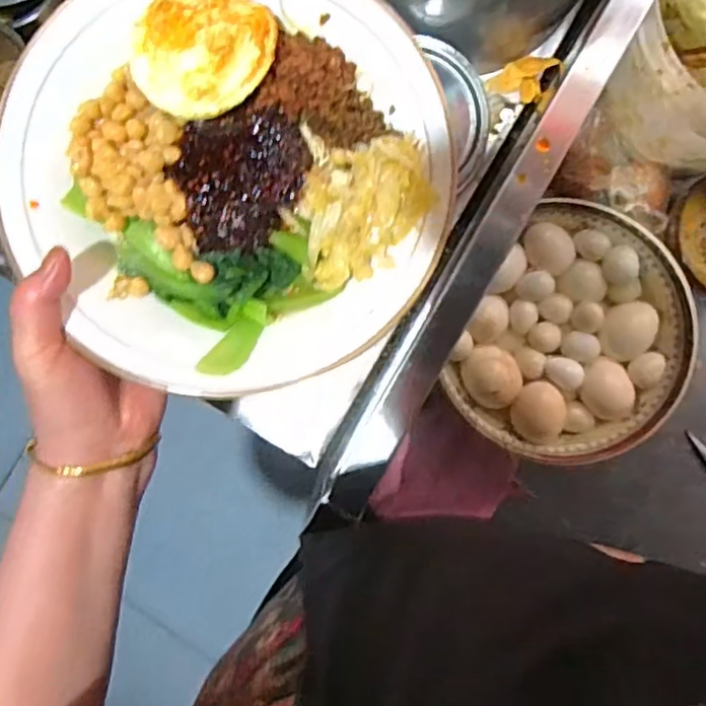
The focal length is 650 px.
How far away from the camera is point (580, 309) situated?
0.55m

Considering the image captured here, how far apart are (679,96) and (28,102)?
41.5 cm

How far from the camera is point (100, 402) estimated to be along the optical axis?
1.022 feet

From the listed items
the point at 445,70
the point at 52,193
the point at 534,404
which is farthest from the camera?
the point at 534,404

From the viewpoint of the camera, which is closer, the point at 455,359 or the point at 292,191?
the point at 292,191

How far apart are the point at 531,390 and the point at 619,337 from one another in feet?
0.29

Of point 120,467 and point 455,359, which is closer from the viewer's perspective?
point 120,467

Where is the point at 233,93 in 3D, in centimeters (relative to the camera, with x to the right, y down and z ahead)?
(-5.8, -12.6, 29.5)

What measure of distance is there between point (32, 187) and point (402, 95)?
0.19m

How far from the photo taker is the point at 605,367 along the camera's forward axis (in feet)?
1.81

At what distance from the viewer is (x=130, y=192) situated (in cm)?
30.5

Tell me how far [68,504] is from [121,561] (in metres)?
0.05

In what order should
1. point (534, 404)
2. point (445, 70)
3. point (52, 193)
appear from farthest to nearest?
1. point (534, 404)
2. point (445, 70)
3. point (52, 193)

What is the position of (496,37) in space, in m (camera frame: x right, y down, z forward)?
(0.108, -0.242, 0.474)

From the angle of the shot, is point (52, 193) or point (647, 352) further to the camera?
point (647, 352)

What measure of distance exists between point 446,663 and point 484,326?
32.5 centimetres

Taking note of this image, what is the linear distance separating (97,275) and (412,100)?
186 millimetres

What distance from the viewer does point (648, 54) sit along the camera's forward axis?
17.34 inches

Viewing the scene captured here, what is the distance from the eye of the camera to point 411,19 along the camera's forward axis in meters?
0.44

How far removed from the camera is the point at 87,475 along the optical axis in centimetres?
31.8

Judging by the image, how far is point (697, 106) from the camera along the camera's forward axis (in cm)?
44.3

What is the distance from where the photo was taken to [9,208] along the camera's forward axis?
0.30 meters

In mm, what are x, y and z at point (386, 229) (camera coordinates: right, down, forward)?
(16, -62, 314)
